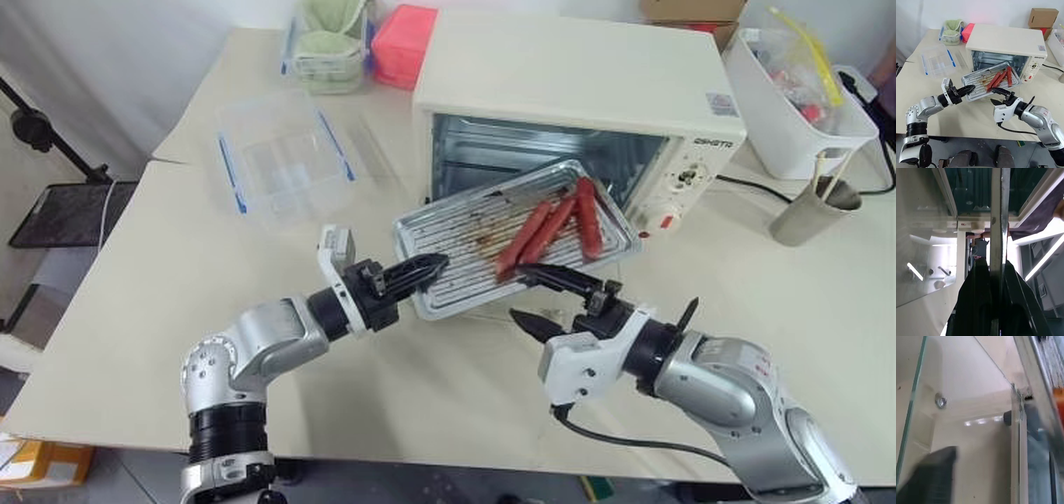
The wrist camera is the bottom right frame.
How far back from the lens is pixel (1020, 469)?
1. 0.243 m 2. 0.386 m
1. 0.243 m

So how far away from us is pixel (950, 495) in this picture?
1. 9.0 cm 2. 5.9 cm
1. 9.0 cm

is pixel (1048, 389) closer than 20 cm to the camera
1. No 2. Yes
2. Yes

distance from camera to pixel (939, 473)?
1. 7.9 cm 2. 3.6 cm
1. 7.9 cm

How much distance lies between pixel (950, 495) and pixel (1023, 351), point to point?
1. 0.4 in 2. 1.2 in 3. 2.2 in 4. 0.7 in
3. 2.2 in

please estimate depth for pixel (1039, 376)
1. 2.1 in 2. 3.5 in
2. 3.5 in

